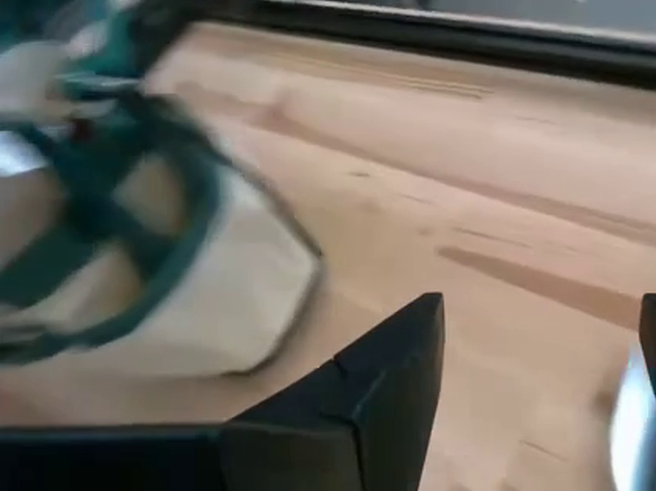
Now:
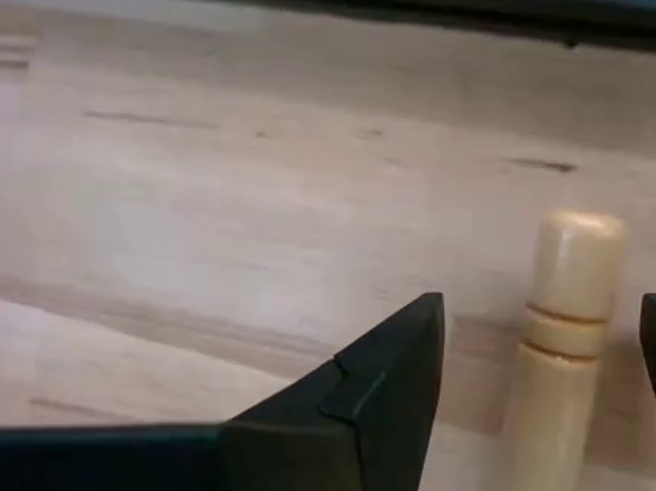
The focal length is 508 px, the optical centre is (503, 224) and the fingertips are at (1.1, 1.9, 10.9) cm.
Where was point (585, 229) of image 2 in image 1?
out of view
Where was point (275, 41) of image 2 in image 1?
[610, 96]
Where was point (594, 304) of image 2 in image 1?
out of view
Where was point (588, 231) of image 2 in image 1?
out of view
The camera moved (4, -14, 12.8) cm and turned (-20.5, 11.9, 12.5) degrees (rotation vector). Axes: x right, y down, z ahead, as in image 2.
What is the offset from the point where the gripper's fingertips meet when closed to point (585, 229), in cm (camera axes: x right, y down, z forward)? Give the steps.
Same point in image 1: out of view, so can't triangulate
Depth by eye ≈ 11.1 cm
Right of the camera = (x − centre x) × depth / focal length = (585 − 503) × 11.1 / 508 = 1.8 cm
Down from the camera = (y − centre y) × depth / focal length = (229 − 224) × 11.1 / 508 = 0.1 cm
Offset = (right, down, depth) − fingertips = (1.8, 0.1, 11.1) − (1.1, 1.9, 10.9) = (0.7, -1.8, 0.2) cm
Between the fingers? maybe
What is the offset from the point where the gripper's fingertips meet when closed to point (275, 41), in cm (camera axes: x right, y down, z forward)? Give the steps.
Same point in image 1: (610, 96)
Lens distortion: small
With the camera's turn undone = (610, 96) rotated by (20.5, -11.9, -12.5) degrees = (455, -134)
Parallax in x = 455 − 275 = 180 px
Pixels from centre = 455 − 503 = -48 px
Depth = (focal length × move right − pixels from centre × move ahead) / parallax = (508 × 4 − (-48) × 12.8) / 180 = (2032 − (-614.4)) / 180 = 2646.4 / 180 = 14.7 cm
Right of the camera = (x − centre x) × depth / focal length = (275 − 503) × 14.7 / 508 = -6.6 cm
Down from the camera = (y − centre y) × depth / focal length = (41 − 224) × 14.7 / 508 = -5.3 cm
Offset = (right, down, depth) − fingertips = (-6.6, -5.3, 14.7) − (1.1, 1.9, 10.9) = (-7.7, -7.2, 3.8) cm
Between the fingers? no
